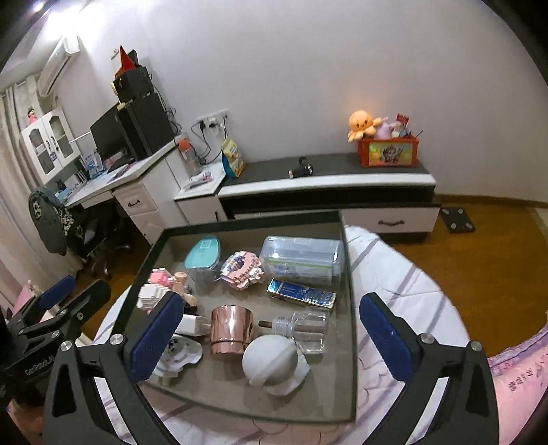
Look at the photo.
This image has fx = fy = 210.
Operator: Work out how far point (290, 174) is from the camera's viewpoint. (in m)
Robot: 1.055
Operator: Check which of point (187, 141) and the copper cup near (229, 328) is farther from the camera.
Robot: point (187, 141)
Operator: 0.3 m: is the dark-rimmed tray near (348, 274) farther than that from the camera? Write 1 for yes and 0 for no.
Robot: 0
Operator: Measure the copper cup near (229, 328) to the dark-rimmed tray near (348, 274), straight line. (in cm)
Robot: 13.0
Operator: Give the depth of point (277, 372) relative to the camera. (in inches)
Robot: 5.3
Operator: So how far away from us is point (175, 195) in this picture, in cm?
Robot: 121.1
